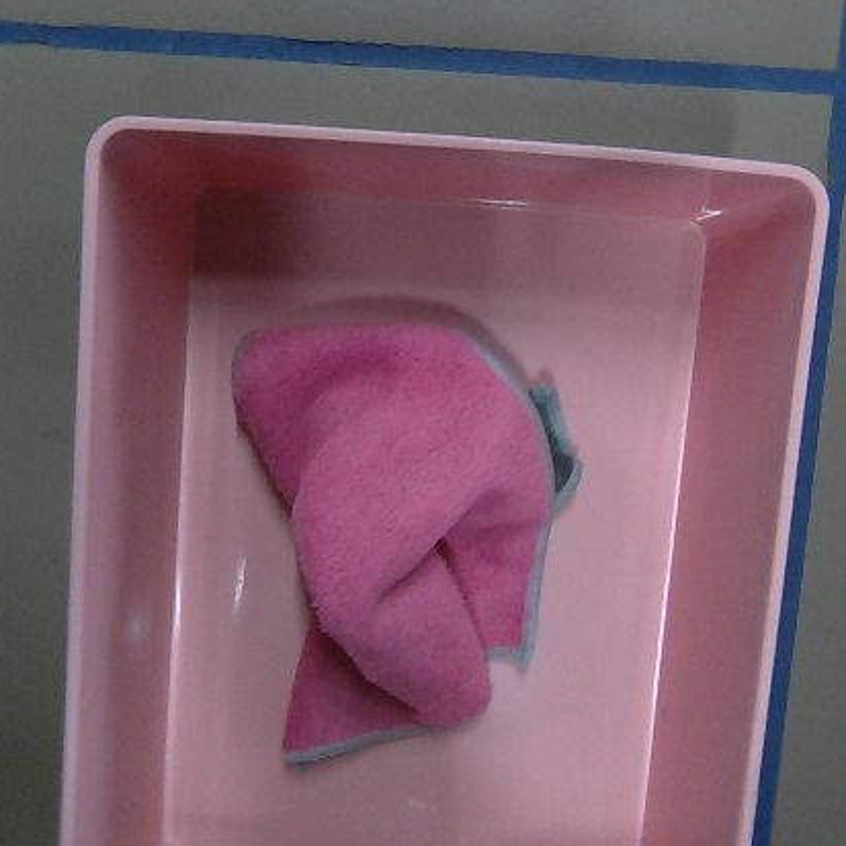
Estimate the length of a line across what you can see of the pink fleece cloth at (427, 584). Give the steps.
Physical size ~ 17.4 cm
Edges: (390, 323), (447, 725)
Apparent size = sqrt((447 - 390)**2 + (725 - 323)**2) = 406 px
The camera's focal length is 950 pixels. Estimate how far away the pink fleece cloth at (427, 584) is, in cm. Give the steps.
Distance = focal length * physical size / apparent size = 950 * 17.4 / 406 = 40.7 cm
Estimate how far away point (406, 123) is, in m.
0.409
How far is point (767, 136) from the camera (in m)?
0.409
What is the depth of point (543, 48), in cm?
40.6
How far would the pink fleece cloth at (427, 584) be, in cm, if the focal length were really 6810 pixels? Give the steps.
Distance = focal length * physical size / apparent size = 6810 * 17.4 / 406 = 291.9 cm
